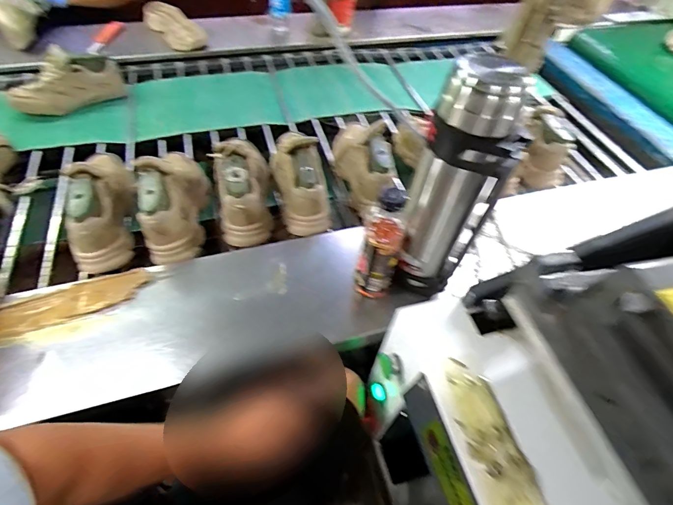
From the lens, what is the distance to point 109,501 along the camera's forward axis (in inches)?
15.91

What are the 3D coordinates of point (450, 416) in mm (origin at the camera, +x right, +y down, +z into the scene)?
(135, 194, 452)

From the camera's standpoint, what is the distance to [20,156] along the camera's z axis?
848 mm

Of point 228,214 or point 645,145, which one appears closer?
point 228,214

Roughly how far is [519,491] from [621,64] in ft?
5.749

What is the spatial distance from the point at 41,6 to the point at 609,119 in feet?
5.432

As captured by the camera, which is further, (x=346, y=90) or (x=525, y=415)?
(x=346, y=90)

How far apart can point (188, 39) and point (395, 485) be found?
4.149 feet

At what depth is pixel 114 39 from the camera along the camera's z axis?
3.587ft

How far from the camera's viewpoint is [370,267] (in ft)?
2.147

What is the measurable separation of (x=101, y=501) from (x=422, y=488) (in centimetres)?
56.0

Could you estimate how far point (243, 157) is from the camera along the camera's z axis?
2.551 feet

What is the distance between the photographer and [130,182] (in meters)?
0.772

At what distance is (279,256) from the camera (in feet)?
2.411

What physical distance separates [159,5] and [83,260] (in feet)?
2.899

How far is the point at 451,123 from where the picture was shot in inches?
19.39

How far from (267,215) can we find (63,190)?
433mm

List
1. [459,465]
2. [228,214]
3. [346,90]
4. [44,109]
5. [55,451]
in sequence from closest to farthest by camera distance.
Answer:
[55,451]
[459,465]
[228,214]
[44,109]
[346,90]

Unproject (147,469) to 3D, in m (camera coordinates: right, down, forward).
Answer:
(-0.199, 0.228, 0.404)

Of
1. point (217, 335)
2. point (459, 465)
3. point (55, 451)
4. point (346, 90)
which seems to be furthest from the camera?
point (346, 90)

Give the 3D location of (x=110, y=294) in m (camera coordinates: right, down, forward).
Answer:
(-0.389, 0.072, 0.661)

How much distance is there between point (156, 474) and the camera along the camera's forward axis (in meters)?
0.411

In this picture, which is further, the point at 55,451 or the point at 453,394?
the point at 453,394
